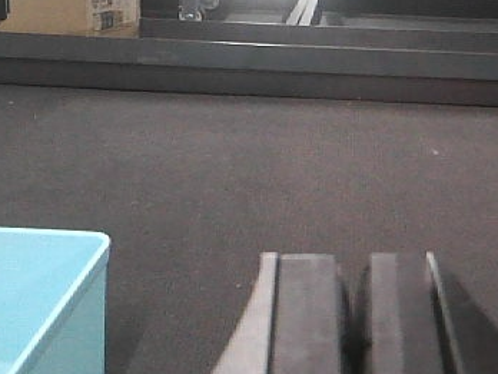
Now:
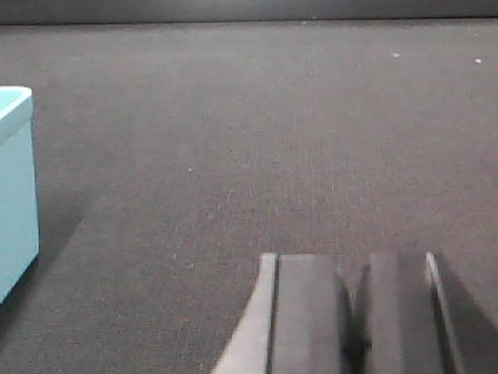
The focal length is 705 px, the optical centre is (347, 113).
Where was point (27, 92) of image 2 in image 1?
[108, 239]
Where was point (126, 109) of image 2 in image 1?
[181, 204]
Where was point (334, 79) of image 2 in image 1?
[375, 180]
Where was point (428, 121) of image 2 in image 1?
[462, 241]
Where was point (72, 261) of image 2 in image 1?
out of view
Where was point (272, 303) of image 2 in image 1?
on the gripper
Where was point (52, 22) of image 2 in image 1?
[114, 88]
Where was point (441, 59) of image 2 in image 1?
[478, 161]
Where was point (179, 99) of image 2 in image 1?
[230, 195]
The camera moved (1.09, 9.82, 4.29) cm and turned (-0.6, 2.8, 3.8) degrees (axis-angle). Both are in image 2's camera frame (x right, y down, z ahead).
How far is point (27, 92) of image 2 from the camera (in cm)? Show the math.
Same point in image 1: (108, 239)
Lens distortion: small
With the camera's turn undone = (108, 239) rotated by (0.6, -2.8, -3.8) degrees = (78, 251)
Parallax in y = 251 - 92 = 159 px
Pixels from centre = 251 - 113 = 138 px
Depth = (focal length × move down - pixels from centre × move ahead) / parallax = (705 × 9.82 - 138 × 4.29) / 159 = (6923.1 - 592.02) / 159 = 6331.08 / 159 = 39.8 cm
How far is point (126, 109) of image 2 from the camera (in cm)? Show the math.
Same point in image 1: (181, 204)
Lens distortion: small
With the camera's turn undone = (181, 204) rotated by (0.6, -2.8, -3.8) degrees = (151, 210)
Parallax in y = 210 - 109 = 101 px
Pixels from centre = 210 - 113 = 97 px
Depth = (focal length × move down - pixels from centre × move ahead) / parallax = (705 × 9.82 - 97 × 4.29) / 101 = (6923.1 - 416.13) / 101 = 6506.97 / 101 = 64.4 cm
